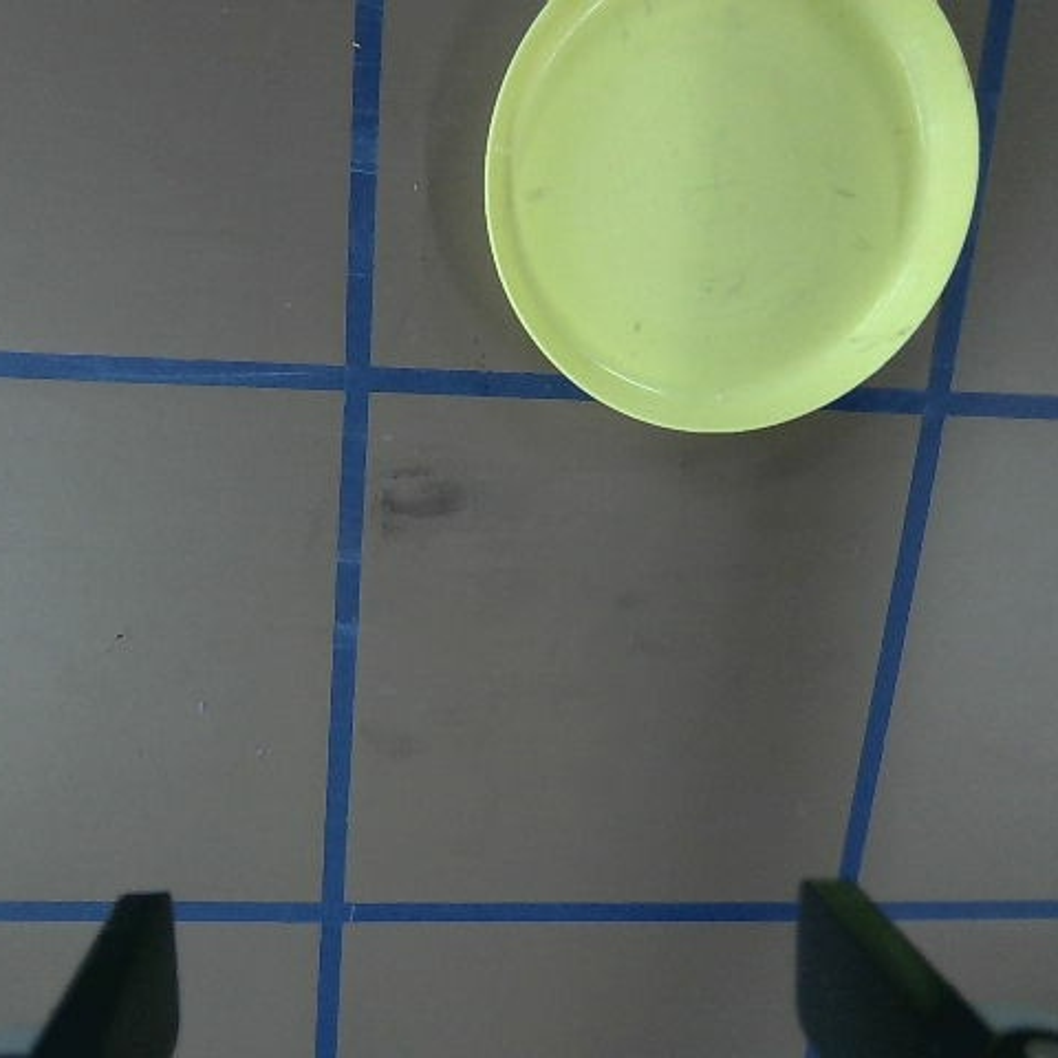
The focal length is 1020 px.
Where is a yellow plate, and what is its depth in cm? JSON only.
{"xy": [732, 181], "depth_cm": 39.2}
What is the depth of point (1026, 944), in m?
0.495
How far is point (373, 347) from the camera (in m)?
0.400
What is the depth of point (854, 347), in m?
0.404
